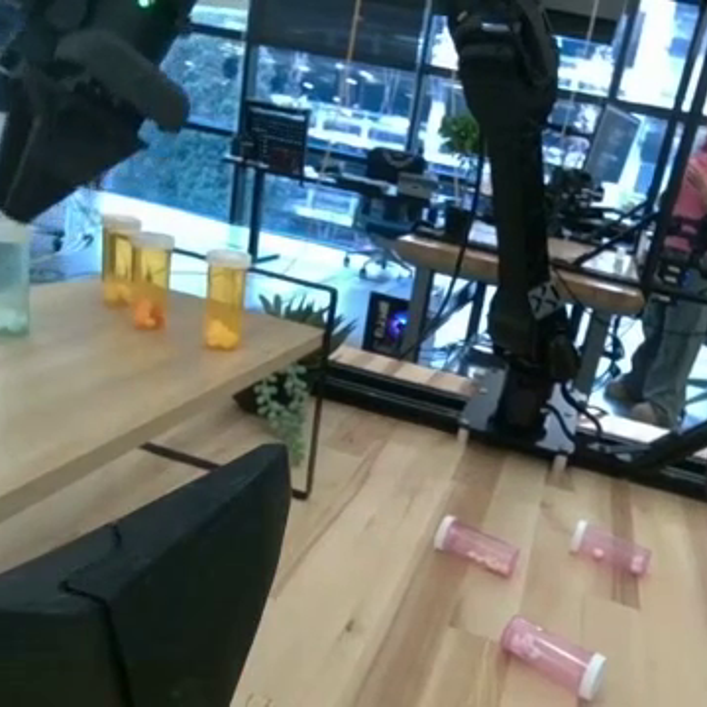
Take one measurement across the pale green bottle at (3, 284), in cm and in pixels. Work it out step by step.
Physical size: about 6.7 cm
Opposite edges: (3, 217), (3, 334)
Apparent size = 334 - 217 = 117 px
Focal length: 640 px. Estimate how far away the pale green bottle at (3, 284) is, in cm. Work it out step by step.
Depth = focal length * physical size / apparent size = 640 * 6.7 / 117 = 36.6 cm
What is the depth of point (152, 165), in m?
4.685
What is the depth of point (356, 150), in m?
4.284
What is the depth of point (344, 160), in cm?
423.2
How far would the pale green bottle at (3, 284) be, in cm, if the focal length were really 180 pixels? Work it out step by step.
Depth = focal length * physical size / apparent size = 180 * 6.7 / 117 = 10.3 cm
